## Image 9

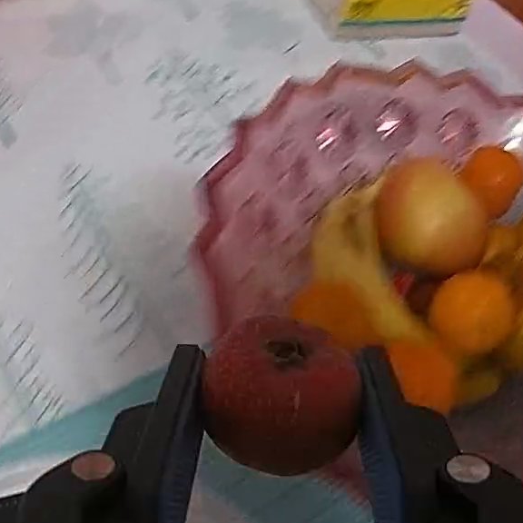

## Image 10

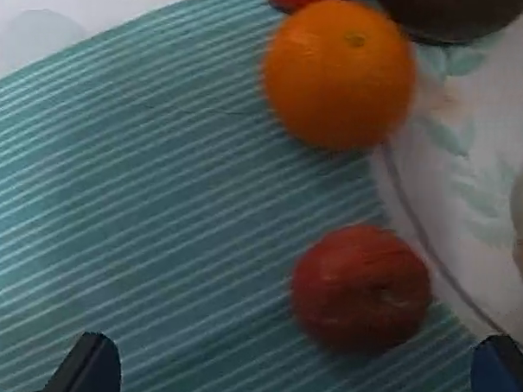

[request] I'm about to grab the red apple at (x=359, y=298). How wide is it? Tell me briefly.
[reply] The real width of the red apple at (x=359, y=298) is roughly 3.4 centimeters.
